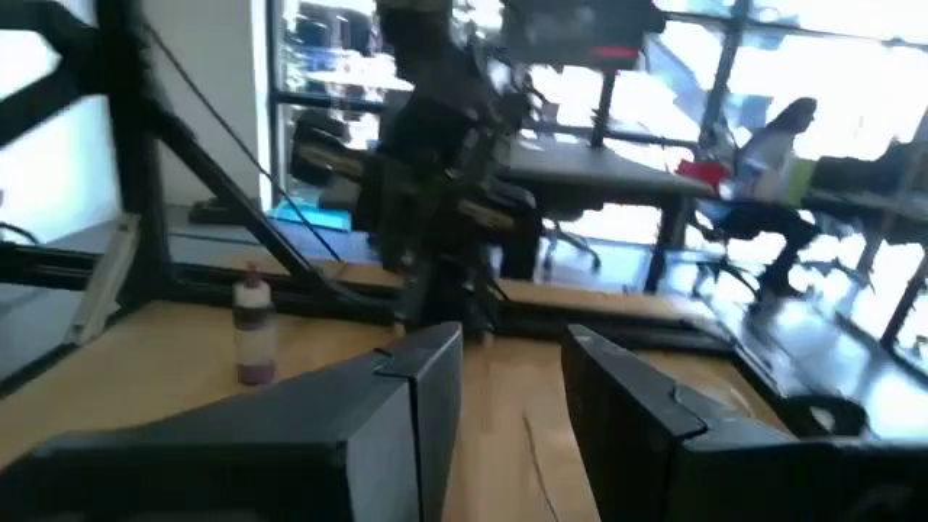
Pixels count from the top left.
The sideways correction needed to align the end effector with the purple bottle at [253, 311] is 21.0 cm left.
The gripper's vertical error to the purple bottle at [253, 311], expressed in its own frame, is 13.5 cm down.
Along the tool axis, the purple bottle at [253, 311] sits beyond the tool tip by 28.2 cm.
